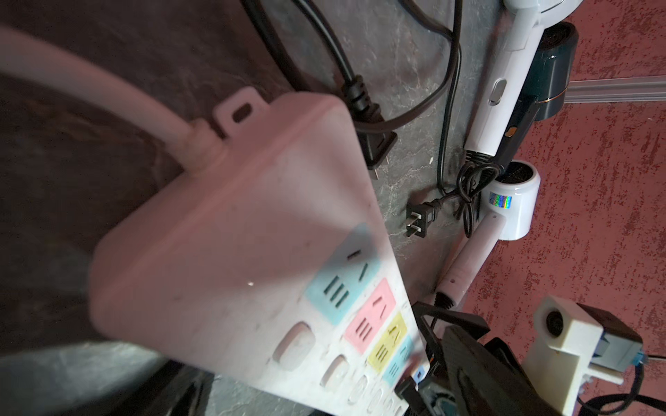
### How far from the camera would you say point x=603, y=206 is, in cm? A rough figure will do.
It's roughly 49 cm from the lens.

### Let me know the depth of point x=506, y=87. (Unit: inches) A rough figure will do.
About 9 in.

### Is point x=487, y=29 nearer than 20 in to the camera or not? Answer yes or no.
yes

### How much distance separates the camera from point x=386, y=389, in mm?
175 mm or so.

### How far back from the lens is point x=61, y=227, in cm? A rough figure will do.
About 6 cm.

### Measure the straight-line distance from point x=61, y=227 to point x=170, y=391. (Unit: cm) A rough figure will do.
My estimate is 5 cm.

